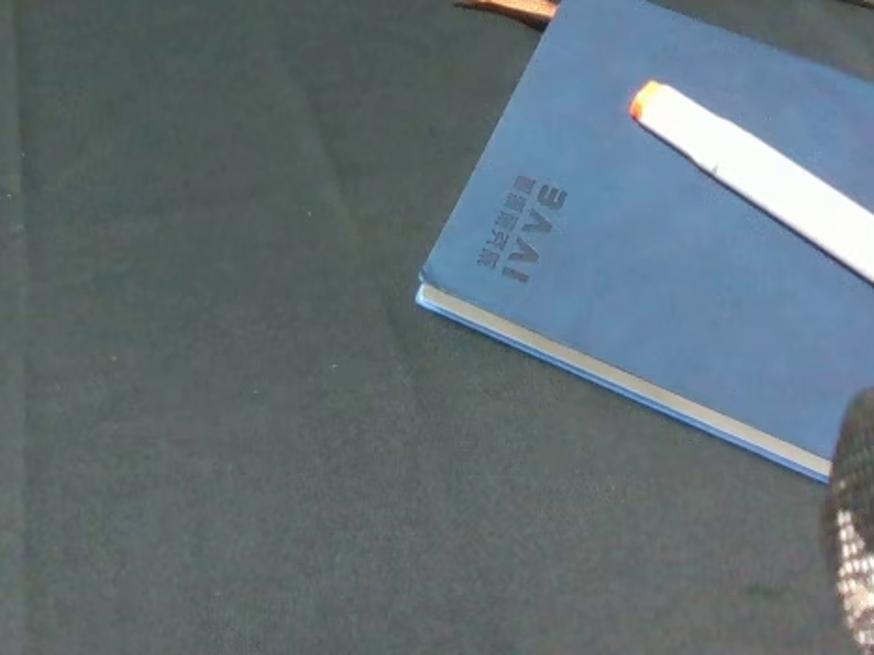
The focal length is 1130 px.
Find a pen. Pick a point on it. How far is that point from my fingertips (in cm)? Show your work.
Where the fingertips would meet: at (339, 489), depth ≈ 12.4 cm
Pen: at (732, 154), depth ≈ 38.9 cm
Ahead = object depth - fingertip depth = 38.9 - 12.4 = 26.5 cm
Right of the fingertips ≈ 14.1 cm
Down from the fingertips ≈ -5.0 cm
Distance = √(ahead² + right² + down²) = √(26.5² + 14.1² + (-5.0)²) = 30.4 cm
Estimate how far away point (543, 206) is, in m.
0.391
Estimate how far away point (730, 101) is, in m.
0.416
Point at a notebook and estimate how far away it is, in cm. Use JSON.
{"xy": [590, 251], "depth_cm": 38.2}
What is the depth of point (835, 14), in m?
0.459
